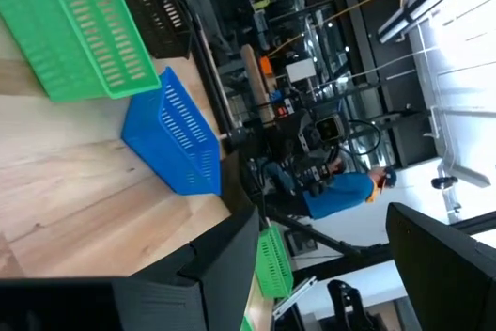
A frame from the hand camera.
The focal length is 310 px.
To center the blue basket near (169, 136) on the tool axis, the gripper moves 15.2cm left and 3.2cm down.
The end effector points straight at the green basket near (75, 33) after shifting 18.1cm left and 7.2cm up.
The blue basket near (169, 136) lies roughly 28.3cm from the fingertips.
